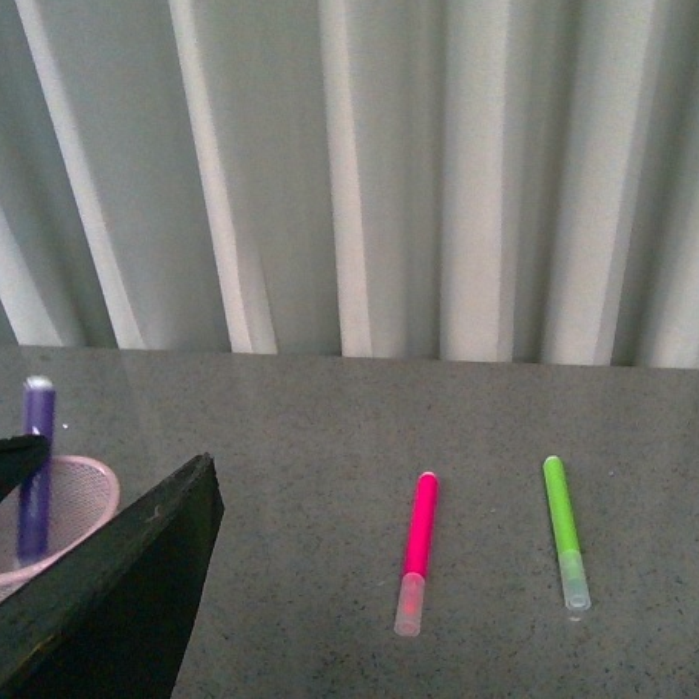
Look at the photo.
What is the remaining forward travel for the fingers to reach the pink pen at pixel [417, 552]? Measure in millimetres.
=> 206 mm
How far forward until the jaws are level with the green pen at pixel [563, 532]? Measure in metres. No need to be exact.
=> 0.22 m
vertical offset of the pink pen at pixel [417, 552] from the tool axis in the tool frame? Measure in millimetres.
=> down 259 mm
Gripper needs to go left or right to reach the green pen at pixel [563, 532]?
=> right
